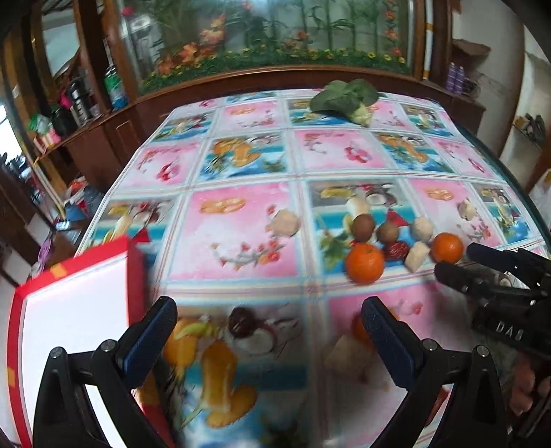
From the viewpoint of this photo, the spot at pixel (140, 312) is 0.143 metres away.
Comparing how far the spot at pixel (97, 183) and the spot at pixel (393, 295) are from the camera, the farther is the spot at pixel (97, 183).
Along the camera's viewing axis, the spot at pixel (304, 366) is 0.134 metres out.
